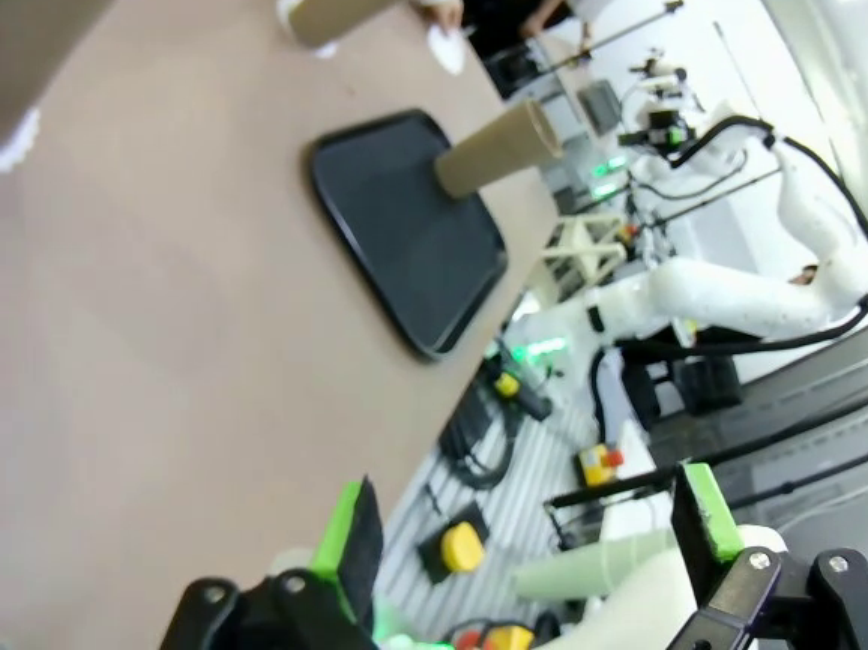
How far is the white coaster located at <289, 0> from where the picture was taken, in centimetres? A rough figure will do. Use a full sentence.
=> The estimated depth of the white coaster located at <289, 0> from the camera is 57 cm.
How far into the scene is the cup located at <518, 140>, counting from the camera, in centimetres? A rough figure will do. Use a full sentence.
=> From where the picture was taken, the cup located at <518, 140> is about 67 cm away.
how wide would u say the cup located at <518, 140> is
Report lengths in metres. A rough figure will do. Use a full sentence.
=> To fit around the cup located at <518, 140>, the fingers should spread 0.07 m.
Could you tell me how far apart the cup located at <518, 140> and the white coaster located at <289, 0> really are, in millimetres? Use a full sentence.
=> As the crow flies, the cup located at <518, 140> to the white coaster located at <289, 0> is 339 mm.
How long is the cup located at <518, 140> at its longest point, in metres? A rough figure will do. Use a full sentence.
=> Measured along its longest side, the cup located at <518, 140> is about 0.17 m.
